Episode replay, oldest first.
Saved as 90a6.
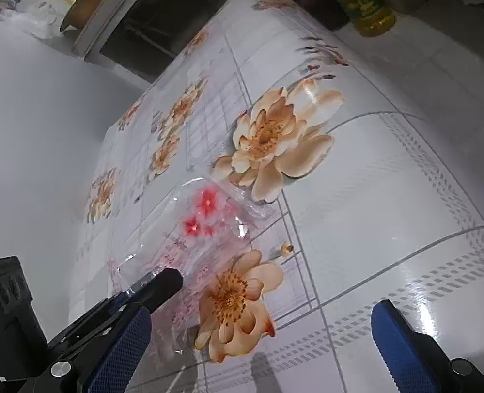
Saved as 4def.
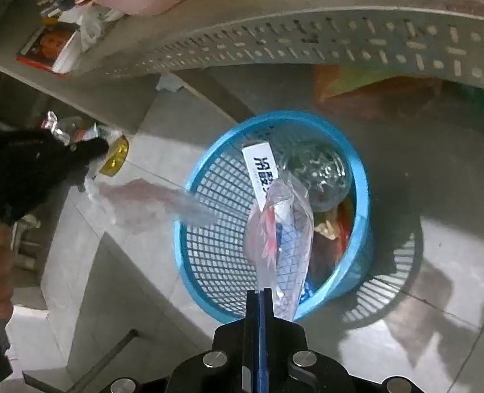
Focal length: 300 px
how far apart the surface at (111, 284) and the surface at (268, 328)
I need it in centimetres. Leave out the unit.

88.5

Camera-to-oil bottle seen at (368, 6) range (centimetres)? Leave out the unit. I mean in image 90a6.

76.9

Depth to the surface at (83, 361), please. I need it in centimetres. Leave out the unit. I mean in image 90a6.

7.0

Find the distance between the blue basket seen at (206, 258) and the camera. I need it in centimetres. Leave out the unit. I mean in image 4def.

37.1

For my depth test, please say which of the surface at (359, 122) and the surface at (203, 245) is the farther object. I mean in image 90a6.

surface at (203, 245)

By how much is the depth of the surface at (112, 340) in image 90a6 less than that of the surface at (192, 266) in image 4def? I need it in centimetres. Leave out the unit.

26.6

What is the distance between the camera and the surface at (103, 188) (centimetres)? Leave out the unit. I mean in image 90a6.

59.1

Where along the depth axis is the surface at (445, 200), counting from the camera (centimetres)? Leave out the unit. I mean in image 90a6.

11.7

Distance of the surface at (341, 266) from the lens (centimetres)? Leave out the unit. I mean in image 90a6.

13.5

